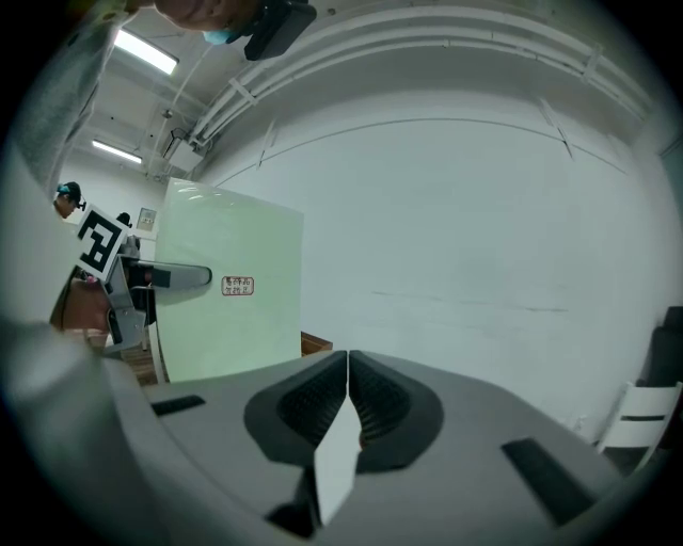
Tell me how far into the scene the panel seen at (x=231, y=319) sits, measured from the camera. Answer: about 22.6 centimeters
How far do you reckon the panel seen at (x=231, y=319) is from point (x=297, y=157)? Answer: about 123.6 centimeters
Tell me by how much point (x=297, y=157) is farther from the camera than point (x=464, y=161). Answer: about 42.8 centimeters
Checking: how far is point (x=291, y=288) from my camera right now? Answer: about 30.7 centimeters
how far away is point (x=416, y=244) from the camera in this shot Answer: about 67.5 centimeters
Is point (x=442, y=179) located more distant from the camera compared to point (x=256, y=319)? Answer: yes
is point (x=318, y=180) closer than 58 centimeters to the camera Answer: no
